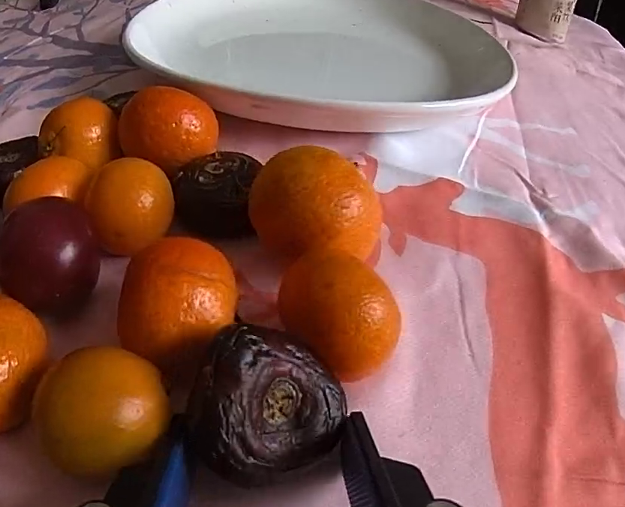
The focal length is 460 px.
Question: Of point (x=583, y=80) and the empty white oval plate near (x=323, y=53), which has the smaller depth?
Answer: the empty white oval plate near (x=323, y=53)

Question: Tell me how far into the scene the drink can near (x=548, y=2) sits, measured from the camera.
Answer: 414 millimeters

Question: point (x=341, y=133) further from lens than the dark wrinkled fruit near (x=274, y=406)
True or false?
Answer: true

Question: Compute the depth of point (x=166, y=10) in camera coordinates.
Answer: 300 millimeters

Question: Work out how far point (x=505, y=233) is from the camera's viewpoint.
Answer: 193 millimeters

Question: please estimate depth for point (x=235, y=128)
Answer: 234 millimeters

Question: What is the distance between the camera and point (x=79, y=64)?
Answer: 297 millimeters

